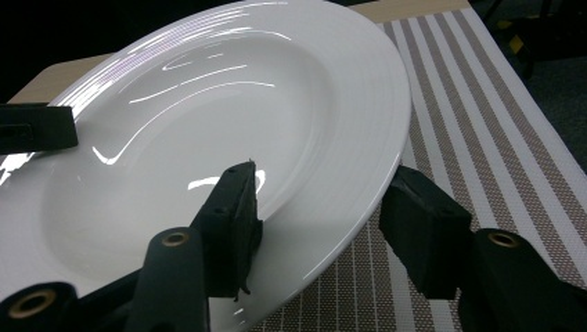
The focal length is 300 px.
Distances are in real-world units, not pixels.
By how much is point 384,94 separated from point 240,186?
0.056 meters

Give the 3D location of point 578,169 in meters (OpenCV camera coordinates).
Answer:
(0.220, 0.003, 0.231)

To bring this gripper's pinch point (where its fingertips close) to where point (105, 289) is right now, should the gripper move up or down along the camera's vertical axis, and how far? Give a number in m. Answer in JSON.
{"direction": "down", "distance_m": 0.020}

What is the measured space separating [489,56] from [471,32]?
0.054m

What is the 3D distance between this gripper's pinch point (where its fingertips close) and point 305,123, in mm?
44

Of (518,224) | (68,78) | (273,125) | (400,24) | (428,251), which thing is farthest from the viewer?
(68,78)

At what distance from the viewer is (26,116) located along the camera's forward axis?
0.491ft

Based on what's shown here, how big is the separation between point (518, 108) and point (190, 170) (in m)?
0.297

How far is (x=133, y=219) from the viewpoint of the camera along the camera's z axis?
0.504ft

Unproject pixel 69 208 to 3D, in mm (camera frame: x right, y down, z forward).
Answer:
(-114, 22, 152)

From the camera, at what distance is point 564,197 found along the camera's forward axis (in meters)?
0.220

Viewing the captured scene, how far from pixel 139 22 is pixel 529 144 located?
5.804ft

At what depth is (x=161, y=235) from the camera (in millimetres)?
70

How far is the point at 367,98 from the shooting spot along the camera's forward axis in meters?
0.104

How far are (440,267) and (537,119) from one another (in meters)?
0.277

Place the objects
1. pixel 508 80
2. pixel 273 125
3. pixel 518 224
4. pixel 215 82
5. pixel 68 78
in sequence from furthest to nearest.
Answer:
1. pixel 68 78
2. pixel 508 80
3. pixel 518 224
4. pixel 215 82
5. pixel 273 125

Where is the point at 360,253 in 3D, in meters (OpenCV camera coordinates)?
(0.051, 0.066, 0.226)

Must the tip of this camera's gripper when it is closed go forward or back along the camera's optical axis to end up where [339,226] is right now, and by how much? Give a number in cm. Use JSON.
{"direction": "back", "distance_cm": 3.2}

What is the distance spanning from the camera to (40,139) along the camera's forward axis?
0.509 feet

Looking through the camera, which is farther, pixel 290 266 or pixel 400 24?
pixel 400 24

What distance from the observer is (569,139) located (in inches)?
38.92

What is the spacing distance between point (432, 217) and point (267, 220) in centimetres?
4.6

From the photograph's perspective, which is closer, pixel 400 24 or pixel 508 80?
pixel 508 80

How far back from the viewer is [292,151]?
5.56 inches

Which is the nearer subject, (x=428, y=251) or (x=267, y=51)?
(x=428, y=251)

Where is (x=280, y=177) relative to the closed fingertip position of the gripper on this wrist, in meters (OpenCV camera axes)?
(-0.014, -0.001, 0.019)

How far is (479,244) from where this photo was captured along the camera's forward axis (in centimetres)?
6.5
